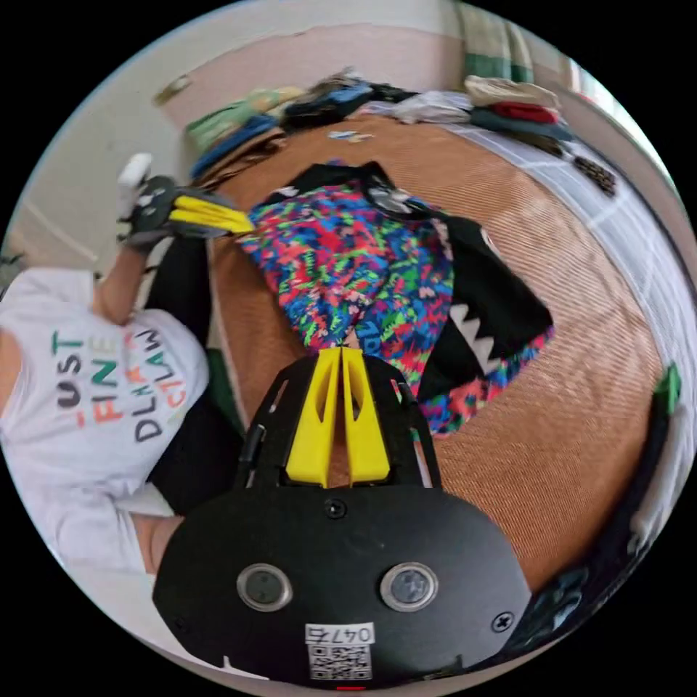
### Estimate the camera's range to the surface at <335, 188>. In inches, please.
13.5

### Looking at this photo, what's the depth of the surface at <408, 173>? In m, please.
0.341

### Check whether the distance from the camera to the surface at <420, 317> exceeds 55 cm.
no

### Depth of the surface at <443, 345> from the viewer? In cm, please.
22.7

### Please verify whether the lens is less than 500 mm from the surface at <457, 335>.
yes

